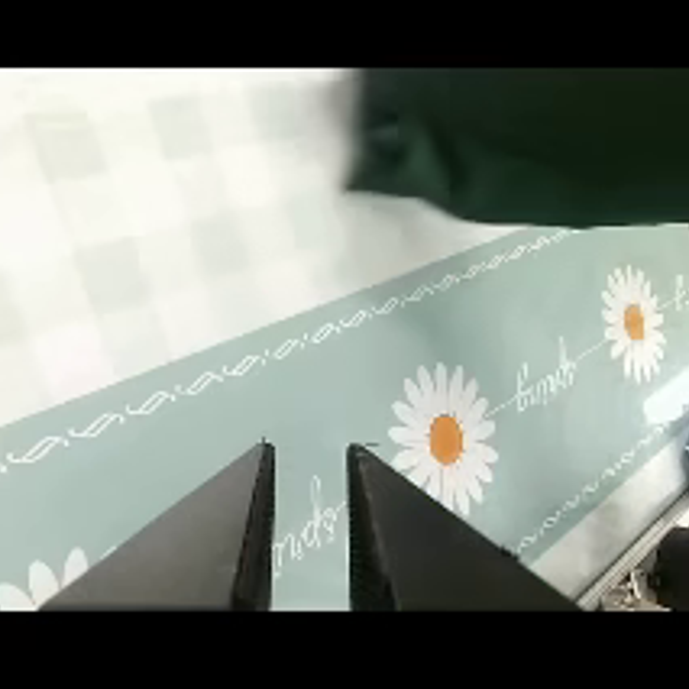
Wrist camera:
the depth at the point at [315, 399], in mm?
About 521 mm from the camera.
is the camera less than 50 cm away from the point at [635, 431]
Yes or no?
no
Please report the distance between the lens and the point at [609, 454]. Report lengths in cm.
I'd say 72.9 cm.
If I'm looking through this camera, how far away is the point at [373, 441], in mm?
Estimated at 547 mm.
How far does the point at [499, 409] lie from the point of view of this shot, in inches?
Roughly 25.2 in.
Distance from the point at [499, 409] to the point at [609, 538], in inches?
Straight line: 7.1 in.
